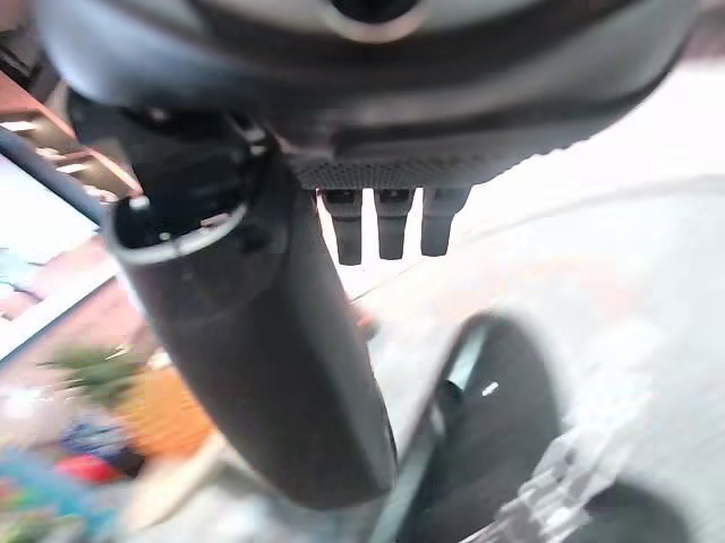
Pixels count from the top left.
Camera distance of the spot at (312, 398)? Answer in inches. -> 2.7 inches
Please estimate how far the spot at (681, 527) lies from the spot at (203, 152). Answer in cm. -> 18.2 centimetres
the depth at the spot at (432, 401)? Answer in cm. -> 24.3 centimetres
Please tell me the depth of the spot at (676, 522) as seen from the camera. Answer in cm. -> 11.6 centimetres
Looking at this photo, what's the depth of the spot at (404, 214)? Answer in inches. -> 5.5 inches
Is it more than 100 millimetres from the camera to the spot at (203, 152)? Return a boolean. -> false
